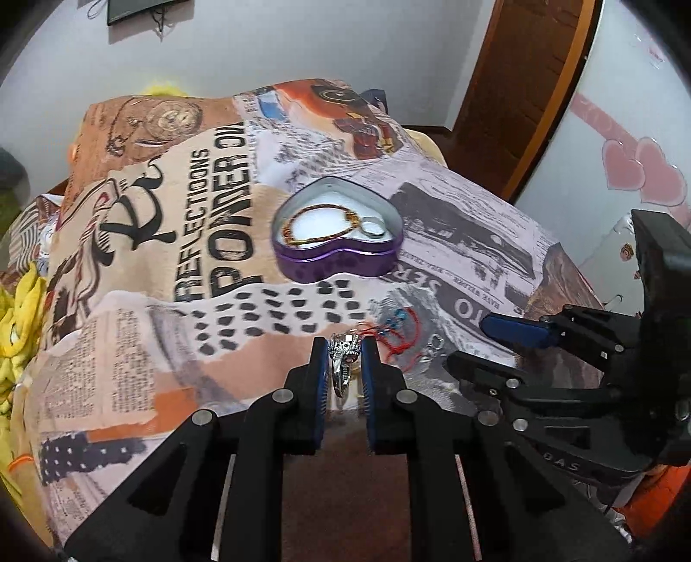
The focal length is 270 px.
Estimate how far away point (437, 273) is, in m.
0.204
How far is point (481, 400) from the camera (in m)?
0.140
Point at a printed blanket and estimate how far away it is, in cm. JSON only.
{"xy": [173, 268], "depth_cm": 17.6}
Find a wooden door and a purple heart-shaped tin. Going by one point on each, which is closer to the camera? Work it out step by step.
Wooden door: pixel (518, 100), depth ≈ 119.1 cm
Purple heart-shaped tin: pixel (346, 255), depth ≈ 18.9 cm
Depths: 18.9 < 119.1
Closer: purple heart-shaped tin
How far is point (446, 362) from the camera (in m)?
0.153
